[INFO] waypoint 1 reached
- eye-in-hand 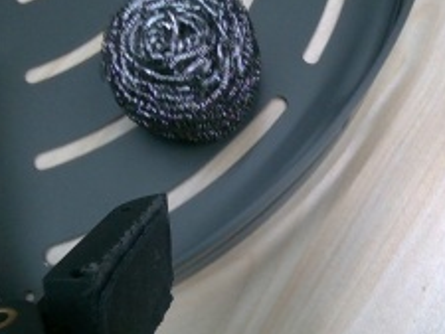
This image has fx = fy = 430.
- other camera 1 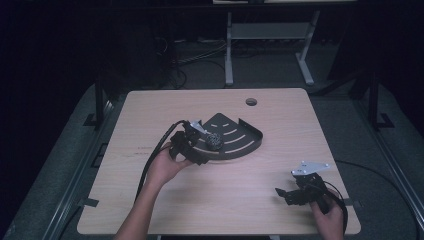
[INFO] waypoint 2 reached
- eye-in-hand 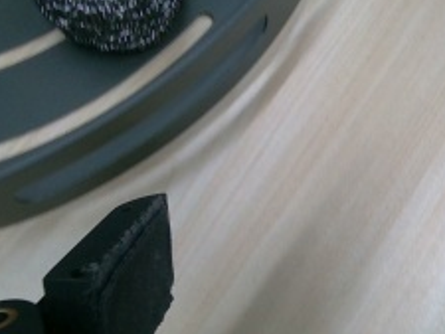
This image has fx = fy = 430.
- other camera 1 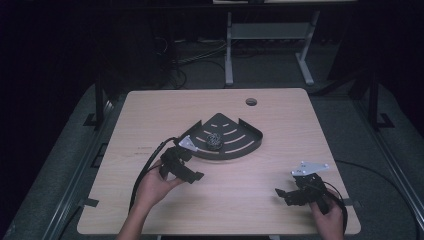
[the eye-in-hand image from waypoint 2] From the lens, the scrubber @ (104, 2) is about 6 inches away.
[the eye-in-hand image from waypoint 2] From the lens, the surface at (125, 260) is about 3 inches away.
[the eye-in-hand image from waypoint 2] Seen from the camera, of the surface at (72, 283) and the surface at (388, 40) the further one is the surface at (388, 40).
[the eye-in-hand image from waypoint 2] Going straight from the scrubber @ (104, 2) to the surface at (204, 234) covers 4 inches.
